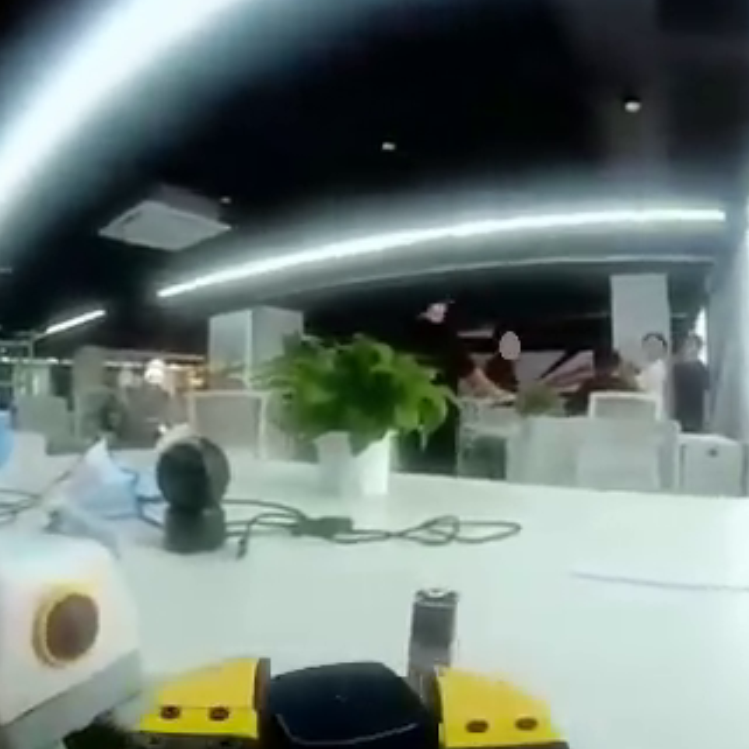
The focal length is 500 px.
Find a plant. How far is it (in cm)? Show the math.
Position in the image: (362, 390)
Edge pixels: (274, 394), (451, 394)
Size in pixels = 451 − 274 = 177 px
True size ≈ 34.9 cm
Depth = focal length × true size / size in pixels = 500 × 34.9 / 177 = 98.6 cm
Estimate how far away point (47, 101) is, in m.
1.884
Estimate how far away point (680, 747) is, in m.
0.195
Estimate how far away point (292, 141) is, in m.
2.792
